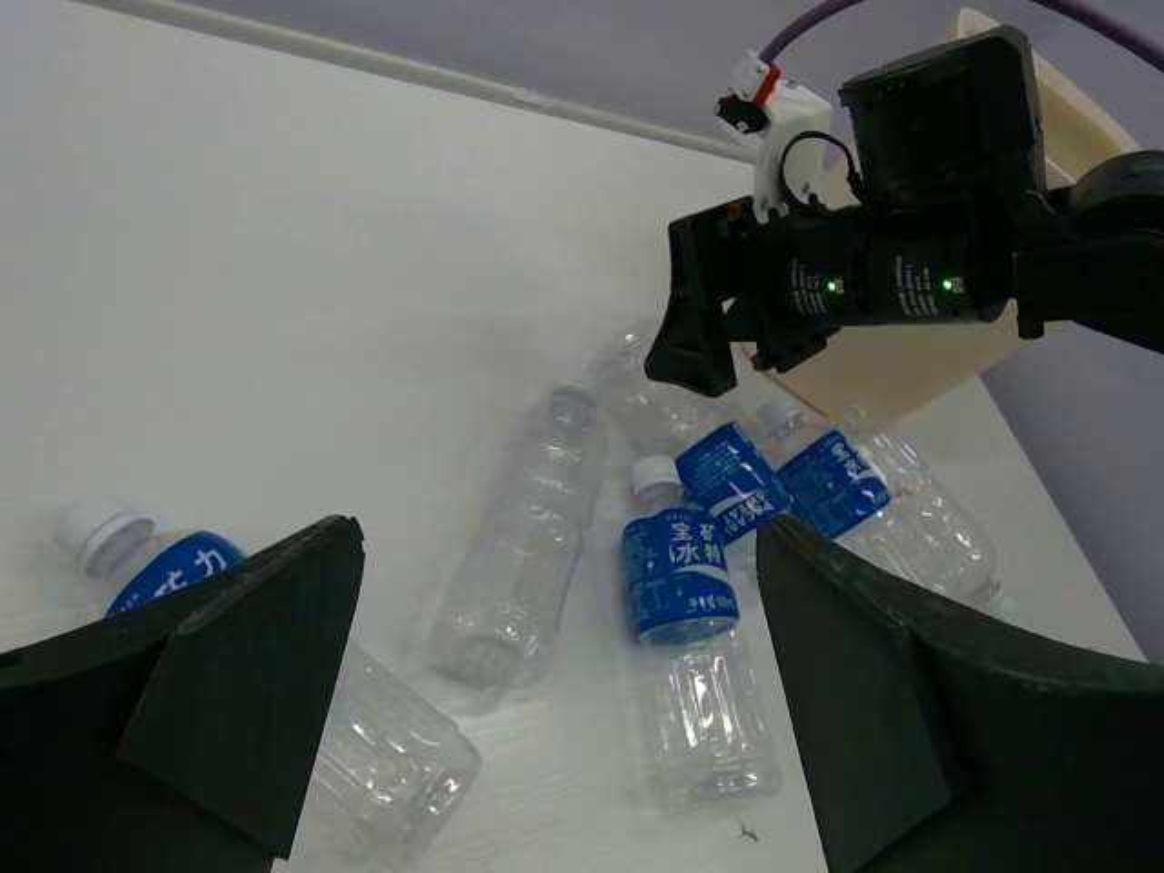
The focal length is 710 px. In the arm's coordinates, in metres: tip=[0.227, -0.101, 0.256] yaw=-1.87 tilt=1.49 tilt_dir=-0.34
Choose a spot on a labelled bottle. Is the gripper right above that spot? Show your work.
Labelled bottle: pixel (495, 632)
Where the gripper would land: (349, 743)
Gap right in the image ≈ 0.067 m
Gap up in the image ≈ 0.062 m
Image right, in the arm's axes = (cos(yaw), sin(yaw)) = (cos(-1.87), sin(-1.87)) = (-0.295, -0.956)
Image up, in the arm's axes = (-sin(yaw), cos(yaw)) = (0.956, -0.295)
Move = gap right × image right + gap up × image up = 0.067 × (-0.295, -0.956) + 0.062 × (0.956, -0.295) = (0.040, -0.082) m
New position = tip + move = (0.227, -0.101) + (0.040, -0.082) = (0.267, -0.183) m
Length of the move = √(0.040² + (-0.082)²) = 0.091 m
Lined up (within 0.02 m)? 0.091 ≥ 0.02, so no
